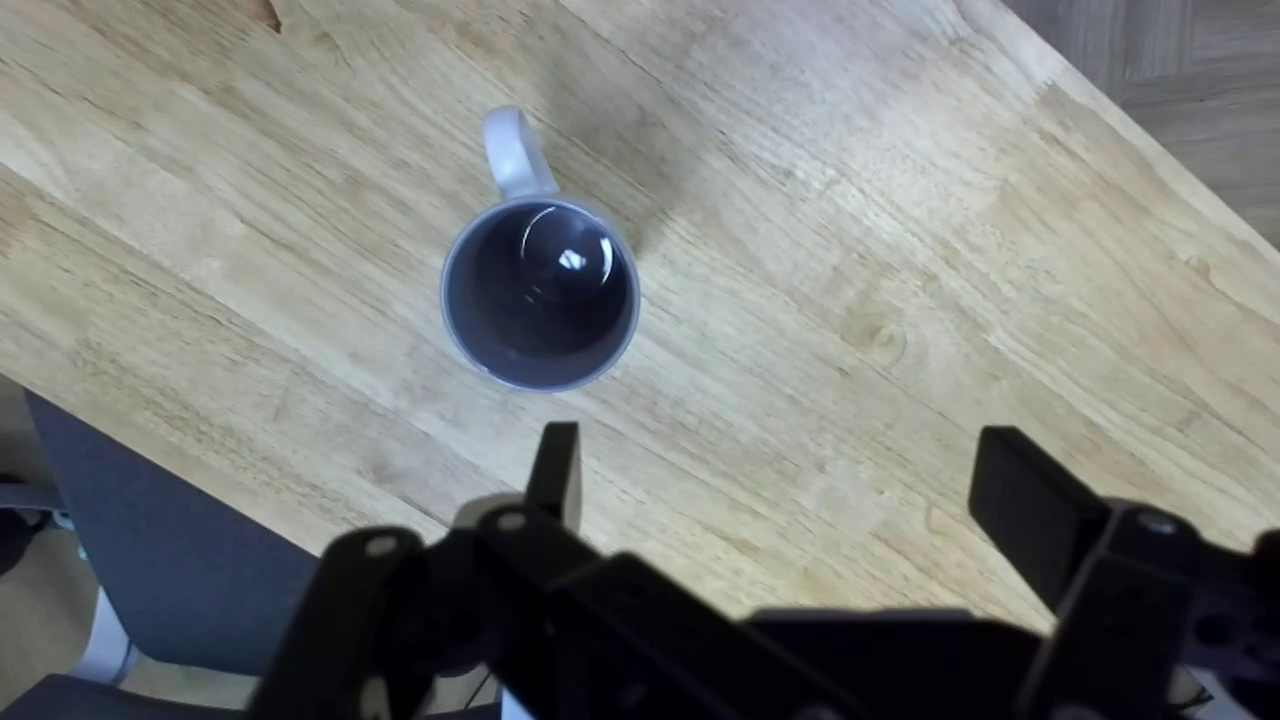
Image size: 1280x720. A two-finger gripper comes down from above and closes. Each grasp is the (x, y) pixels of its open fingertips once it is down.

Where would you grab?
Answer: [[456, 228], [653, 263]]

